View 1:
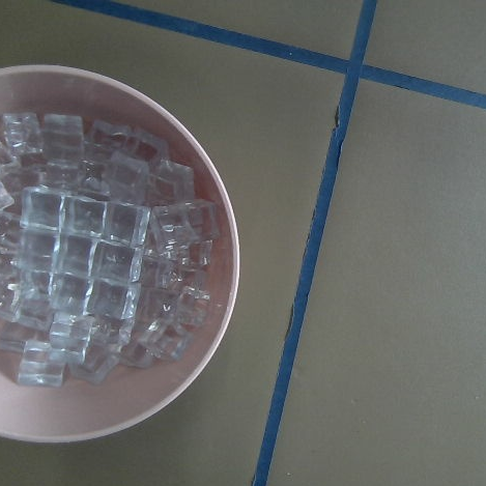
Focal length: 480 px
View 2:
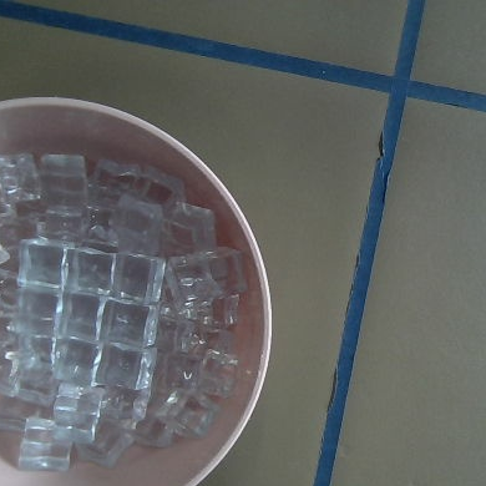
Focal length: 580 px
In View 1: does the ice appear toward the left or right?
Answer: Left
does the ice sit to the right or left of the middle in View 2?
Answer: Left
